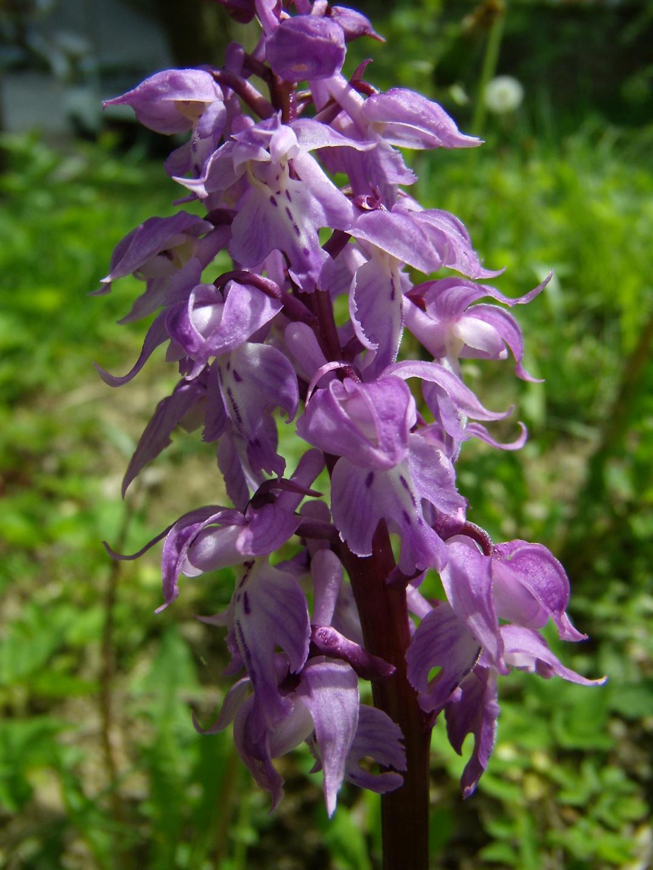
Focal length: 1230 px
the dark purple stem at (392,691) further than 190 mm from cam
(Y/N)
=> N
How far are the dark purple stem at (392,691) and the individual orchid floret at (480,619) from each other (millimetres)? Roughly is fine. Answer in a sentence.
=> The 3D distance between the dark purple stem at (392,691) and the individual orchid floret at (480,619) comes to 17 mm.
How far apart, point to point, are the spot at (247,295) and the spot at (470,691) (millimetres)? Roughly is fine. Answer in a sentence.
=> Taking depth into account, the spot at (247,295) and the spot at (470,691) are 51 mm apart.
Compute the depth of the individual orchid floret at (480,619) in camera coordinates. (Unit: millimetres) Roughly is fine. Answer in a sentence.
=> The depth of the individual orchid floret at (480,619) is 126 mm.
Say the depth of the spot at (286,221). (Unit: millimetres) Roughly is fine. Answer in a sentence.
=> From where the picture was taken, the spot at (286,221) is about 128 mm away.
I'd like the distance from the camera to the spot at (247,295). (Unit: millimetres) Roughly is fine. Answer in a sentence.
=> The spot at (247,295) lies at roughly 126 mm from the camera.
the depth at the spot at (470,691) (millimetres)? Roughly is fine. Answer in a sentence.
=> The depth of the spot at (470,691) is 139 mm.
